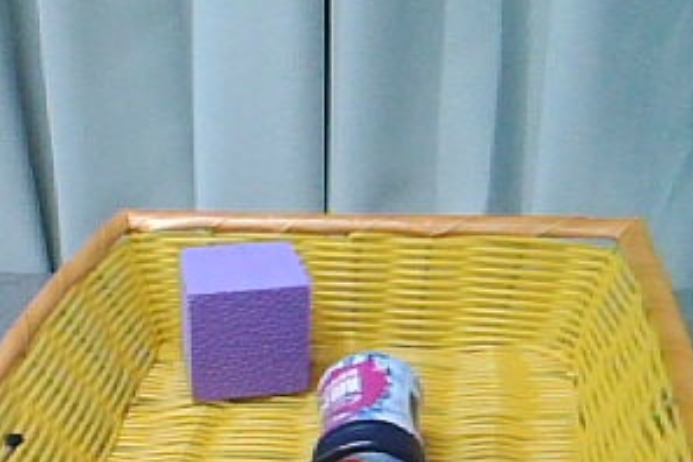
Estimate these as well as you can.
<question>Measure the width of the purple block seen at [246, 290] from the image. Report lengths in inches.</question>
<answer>2.4</answer>
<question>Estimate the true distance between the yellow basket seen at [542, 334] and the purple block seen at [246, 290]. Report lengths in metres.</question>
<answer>0.172</answer>
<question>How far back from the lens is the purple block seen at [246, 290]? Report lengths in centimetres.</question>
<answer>54.8</answer>
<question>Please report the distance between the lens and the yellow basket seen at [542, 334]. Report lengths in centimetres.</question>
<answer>60.9</answer>
